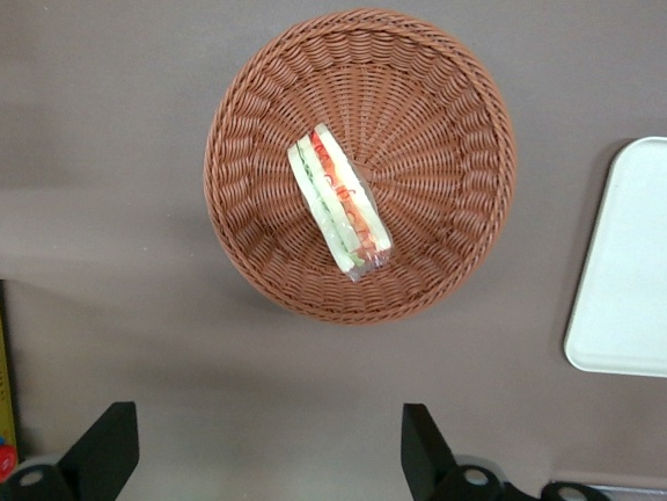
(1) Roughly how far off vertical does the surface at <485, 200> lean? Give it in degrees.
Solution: about 26°
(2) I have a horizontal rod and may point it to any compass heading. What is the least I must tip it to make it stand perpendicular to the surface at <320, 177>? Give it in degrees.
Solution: about 43°
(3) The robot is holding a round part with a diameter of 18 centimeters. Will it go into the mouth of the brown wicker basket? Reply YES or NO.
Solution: YES
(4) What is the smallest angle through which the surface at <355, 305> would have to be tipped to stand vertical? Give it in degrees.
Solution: about 35°
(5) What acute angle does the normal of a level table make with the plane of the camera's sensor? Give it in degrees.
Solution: about 75°
